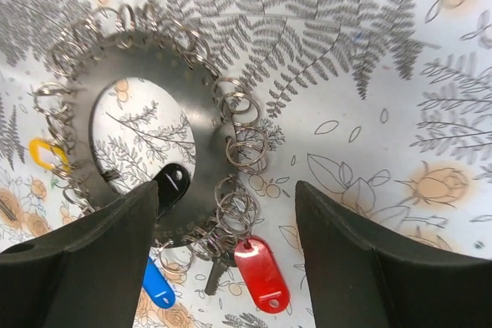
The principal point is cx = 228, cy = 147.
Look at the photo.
Please report the offset of the yellow tag from the fingertips as a signed x, y, z triple in mm along the camera axes x forward, y right, z down.
[109, -149, -22]
